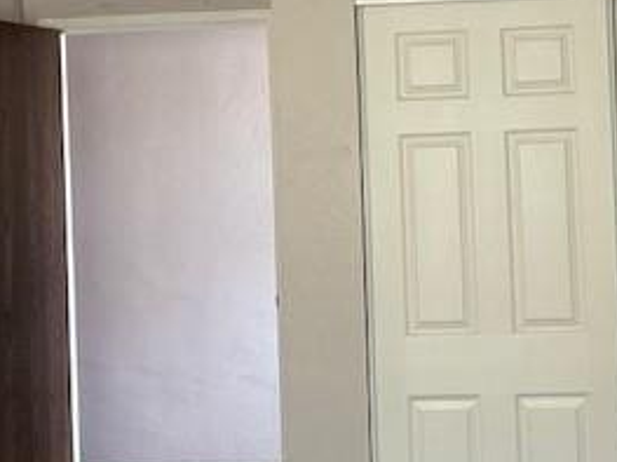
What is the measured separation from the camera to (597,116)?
334 centimetres

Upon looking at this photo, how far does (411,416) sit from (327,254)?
53 cm

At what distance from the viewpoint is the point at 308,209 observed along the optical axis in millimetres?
3539

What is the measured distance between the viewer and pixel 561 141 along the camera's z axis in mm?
3379

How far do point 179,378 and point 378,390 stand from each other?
2.50 meters

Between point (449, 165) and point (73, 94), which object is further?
point (73, 94)

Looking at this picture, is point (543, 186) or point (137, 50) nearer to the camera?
point (543, 186)

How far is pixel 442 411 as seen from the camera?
11.6 ft

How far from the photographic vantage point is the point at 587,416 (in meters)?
3.43

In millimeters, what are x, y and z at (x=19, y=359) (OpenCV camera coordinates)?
(-935, 415, 4171)

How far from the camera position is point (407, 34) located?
11.3ft

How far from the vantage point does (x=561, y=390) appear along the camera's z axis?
3440 millimetres

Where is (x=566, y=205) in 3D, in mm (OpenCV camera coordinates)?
(742, -71, 3393)

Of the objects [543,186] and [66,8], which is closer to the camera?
[543,186]

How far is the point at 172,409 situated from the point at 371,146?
2774mm

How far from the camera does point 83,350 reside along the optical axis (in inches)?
238

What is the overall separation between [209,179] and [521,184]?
2.61 meters

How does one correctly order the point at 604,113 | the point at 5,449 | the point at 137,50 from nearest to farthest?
1. the point at 604,113
2. the point at 5,449
3. the point at 137,50

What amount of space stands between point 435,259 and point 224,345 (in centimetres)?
252

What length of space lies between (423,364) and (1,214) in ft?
4.87

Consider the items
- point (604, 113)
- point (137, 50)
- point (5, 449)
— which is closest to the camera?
point (604, 113)

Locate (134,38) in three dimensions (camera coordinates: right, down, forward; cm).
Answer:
(-82, -92, 583)

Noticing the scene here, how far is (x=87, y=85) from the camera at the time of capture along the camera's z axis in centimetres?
592
